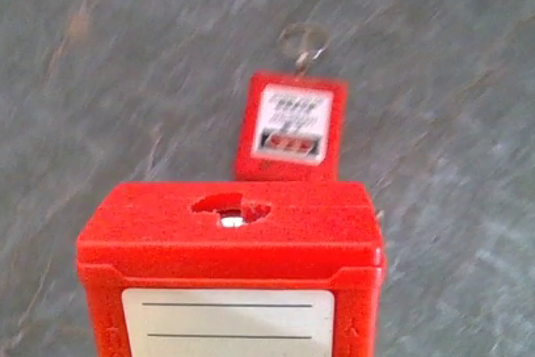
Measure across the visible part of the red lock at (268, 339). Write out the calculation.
Real size ≈ 3.6 cm
Endpoints: (96, 339), (373, 339)
Apparent size = 373 - 96 = 277 px
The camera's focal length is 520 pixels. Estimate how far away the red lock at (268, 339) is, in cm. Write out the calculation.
Depth = focal length × real size / apparent size = 520 × 3.6 / 277 = 6.8 cm
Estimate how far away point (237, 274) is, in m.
0.062
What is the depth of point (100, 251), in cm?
6.3
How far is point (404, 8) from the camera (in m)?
0.243
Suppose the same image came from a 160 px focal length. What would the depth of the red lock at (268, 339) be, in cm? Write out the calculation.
Depth = focal length × real size / apparent size = 160 × 3.6 / 277 = 2.1 cm
